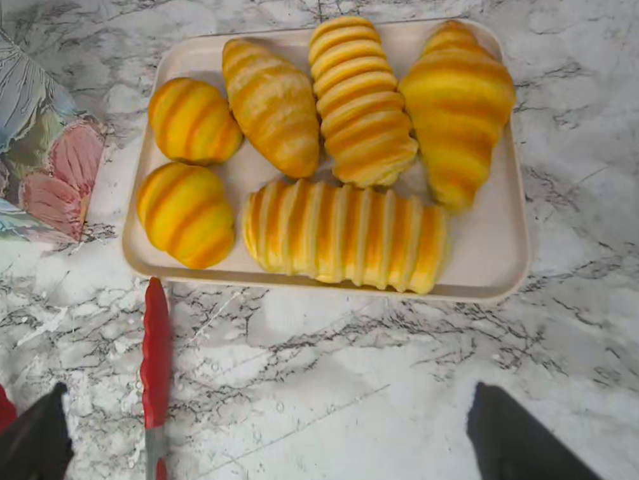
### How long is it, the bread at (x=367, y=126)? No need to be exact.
approx. 6 inches

